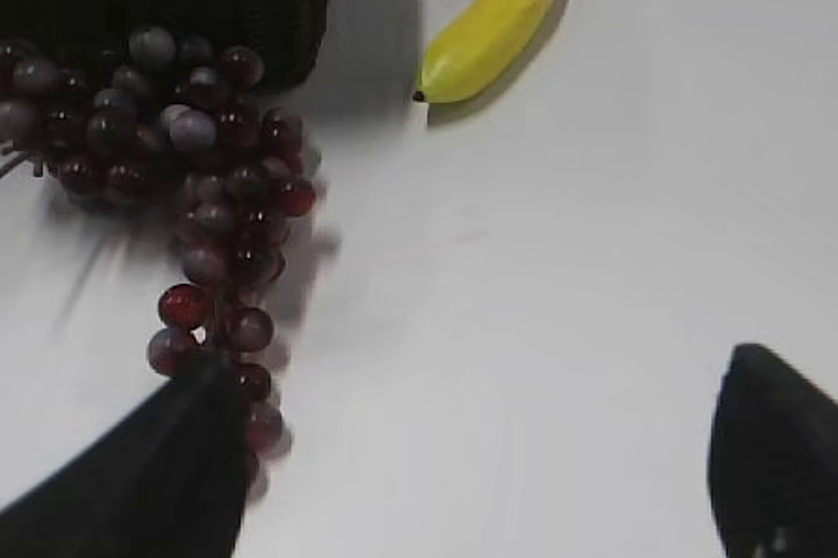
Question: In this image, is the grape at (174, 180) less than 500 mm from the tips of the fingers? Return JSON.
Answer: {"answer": true}

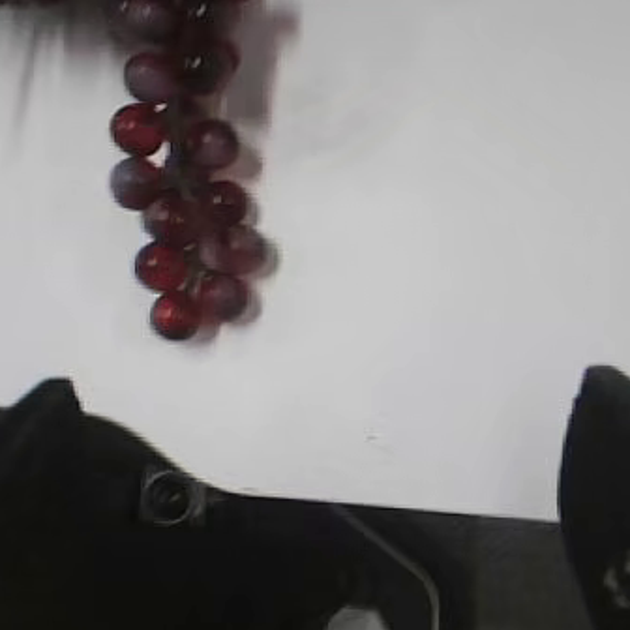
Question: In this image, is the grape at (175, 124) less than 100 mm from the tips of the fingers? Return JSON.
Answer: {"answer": false}

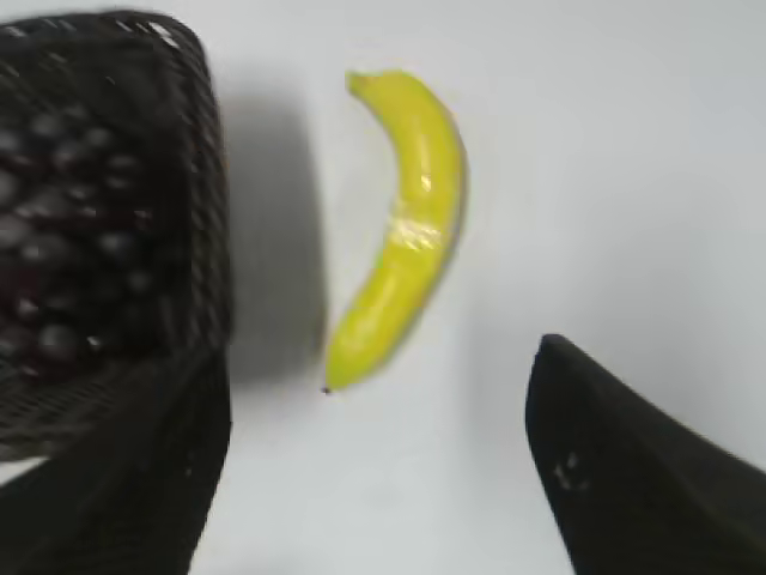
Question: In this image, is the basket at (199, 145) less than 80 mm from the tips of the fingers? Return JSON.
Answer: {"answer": false}

